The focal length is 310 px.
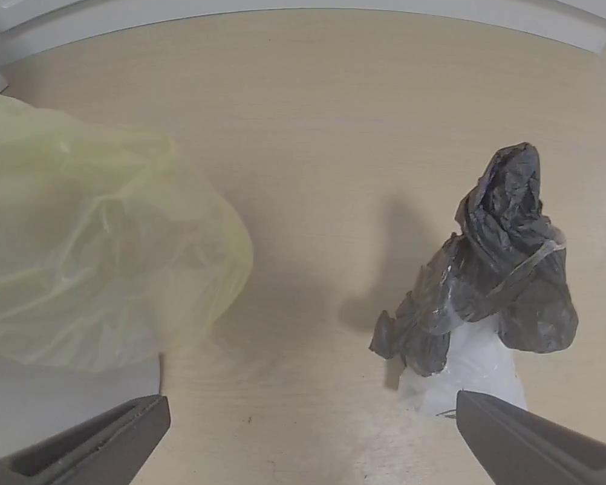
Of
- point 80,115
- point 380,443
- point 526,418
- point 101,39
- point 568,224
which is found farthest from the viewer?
point 101,39

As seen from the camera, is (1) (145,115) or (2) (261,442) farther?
(1) (145,115)

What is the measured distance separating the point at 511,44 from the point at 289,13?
0.376 metres

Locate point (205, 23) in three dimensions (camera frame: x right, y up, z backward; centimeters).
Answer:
(-16.6, 37.4, -45.7)

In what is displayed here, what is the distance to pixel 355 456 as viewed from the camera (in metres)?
0.225

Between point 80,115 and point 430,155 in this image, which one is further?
point 80,115

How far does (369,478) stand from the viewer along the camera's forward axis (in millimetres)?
217

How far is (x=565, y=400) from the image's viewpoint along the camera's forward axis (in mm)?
222

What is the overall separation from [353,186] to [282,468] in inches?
10.66

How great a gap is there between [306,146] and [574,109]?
0.411 meters

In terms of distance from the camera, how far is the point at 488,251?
149mm

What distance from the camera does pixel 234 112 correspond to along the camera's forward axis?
37.0 cm

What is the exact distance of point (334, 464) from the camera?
8.79 inches

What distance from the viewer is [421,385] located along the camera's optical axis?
202 mm

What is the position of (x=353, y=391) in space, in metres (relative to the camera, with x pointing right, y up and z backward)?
(0.042, -0.125, -0.246)

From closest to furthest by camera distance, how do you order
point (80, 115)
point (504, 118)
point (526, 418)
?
point (526, 418) < point (504, 118) < point (80, 115)

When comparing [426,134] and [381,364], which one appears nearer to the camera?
[381,364]

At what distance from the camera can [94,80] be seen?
42.6cm

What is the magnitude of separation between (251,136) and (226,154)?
0.036 metres

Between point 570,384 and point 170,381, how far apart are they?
1.241 ft

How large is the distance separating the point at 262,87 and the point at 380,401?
15.07 inches

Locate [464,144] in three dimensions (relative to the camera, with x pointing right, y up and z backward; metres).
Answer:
(0.189, 0.115, -0.334)

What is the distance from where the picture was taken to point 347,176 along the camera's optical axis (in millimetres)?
324
